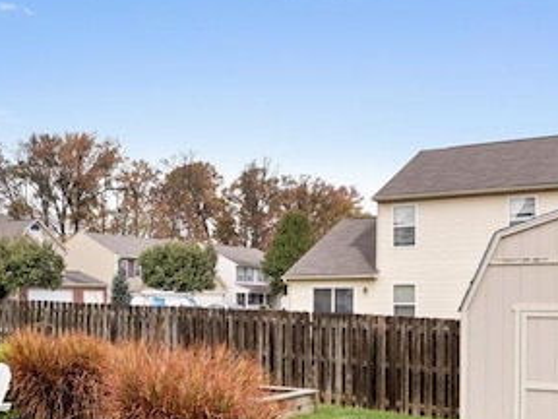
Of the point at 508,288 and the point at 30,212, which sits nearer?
the point at 508,288

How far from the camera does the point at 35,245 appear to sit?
3210cm

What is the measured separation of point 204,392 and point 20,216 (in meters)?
44.5

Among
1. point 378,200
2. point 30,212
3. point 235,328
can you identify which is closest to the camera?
point 235,328

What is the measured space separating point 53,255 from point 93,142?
17.1m

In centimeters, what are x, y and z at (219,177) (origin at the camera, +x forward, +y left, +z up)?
(5526, 429, 225)

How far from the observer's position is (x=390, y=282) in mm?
22916

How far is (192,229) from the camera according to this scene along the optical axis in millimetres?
54786

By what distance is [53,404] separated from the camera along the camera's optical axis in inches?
319

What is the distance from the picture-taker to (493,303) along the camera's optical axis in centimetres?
827

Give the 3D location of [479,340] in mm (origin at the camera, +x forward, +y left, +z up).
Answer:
(8285, -2030, -1368)

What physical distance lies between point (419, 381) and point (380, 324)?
3.31 feet

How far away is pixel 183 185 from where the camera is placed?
53873 mm

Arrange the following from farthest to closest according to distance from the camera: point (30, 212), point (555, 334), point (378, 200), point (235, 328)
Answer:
1. point (30, 212)
2. point (378, 200)
3. point (235, 328)
4. point (555, 334)

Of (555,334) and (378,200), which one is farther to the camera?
(378,200)

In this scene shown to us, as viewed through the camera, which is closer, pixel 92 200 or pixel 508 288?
pixel 508 288

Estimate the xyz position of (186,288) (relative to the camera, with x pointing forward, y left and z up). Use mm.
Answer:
(39441, 4763, -4054)

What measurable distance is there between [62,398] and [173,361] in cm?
308

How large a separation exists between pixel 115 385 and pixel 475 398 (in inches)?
167

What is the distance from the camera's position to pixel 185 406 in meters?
5.18

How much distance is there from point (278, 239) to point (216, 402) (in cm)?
3385

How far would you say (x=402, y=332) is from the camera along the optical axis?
11.7 m

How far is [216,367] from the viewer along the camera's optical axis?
5786 millimetres
